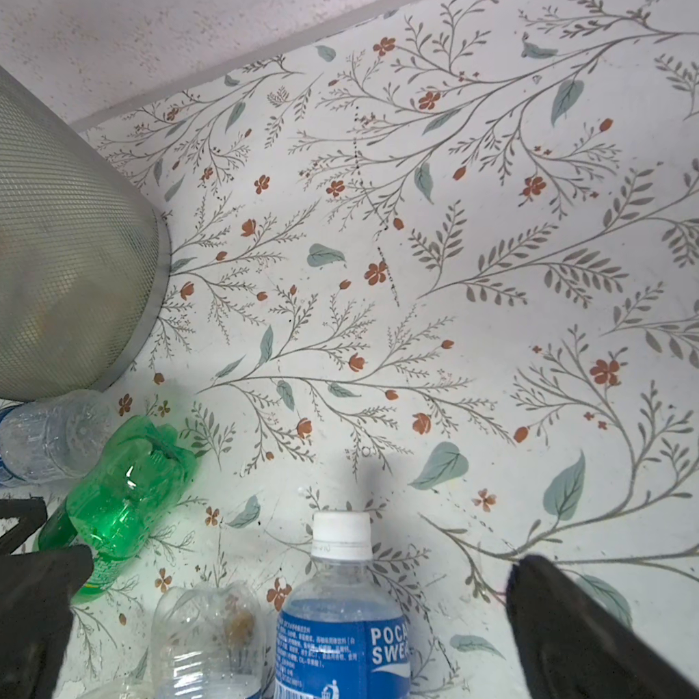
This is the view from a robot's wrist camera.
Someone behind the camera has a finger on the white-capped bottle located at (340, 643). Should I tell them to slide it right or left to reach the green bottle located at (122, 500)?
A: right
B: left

B

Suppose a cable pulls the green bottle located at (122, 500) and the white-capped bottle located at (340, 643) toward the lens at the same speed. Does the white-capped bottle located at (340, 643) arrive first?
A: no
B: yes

B

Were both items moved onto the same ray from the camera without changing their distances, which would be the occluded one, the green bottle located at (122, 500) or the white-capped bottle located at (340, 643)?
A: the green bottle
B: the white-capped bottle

A

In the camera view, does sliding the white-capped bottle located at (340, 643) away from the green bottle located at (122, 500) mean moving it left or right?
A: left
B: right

B

